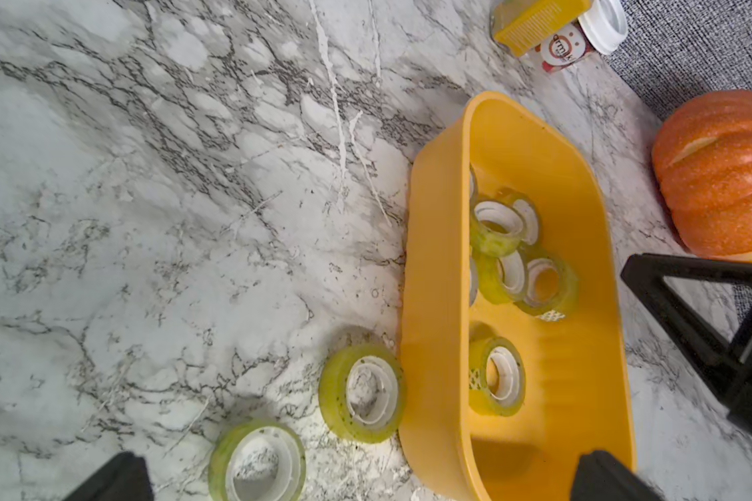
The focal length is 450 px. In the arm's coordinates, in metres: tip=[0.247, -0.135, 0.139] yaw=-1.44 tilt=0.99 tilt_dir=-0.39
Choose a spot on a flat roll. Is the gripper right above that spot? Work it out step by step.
Flat roll: at (257, 473)
Going straight down, the gripper lands at: (175, 430)
Error right in the picture ~ 0.040 m
Error up in the picture ~ -0.019 m
Picture right, in the arm's axes = (cos(yaw), sin(yaw)) = (cos(-1.44), sin(-1.44)) = (0.130, -0.991)
Picture up, in the arm's axes = (-sin(yaw), cos(yaw)) = (0.991, 0.130)
Move = error right * picture right + error up * picture up = 0.040 * (0.130, -0.991) + (-0.019) * (0.991, 0.130) = (-0.014, -0.042) m
Target = tip + move = (0.247, -0.135) + (-0.014, -0.042) = (0.233, -0.177) m
Distance to move = sqrt((-0.014)**2 + (-0.042)**2) = 0.044 m
Lined up (within 0.02 m)? 0.044 >= 0.02, so no
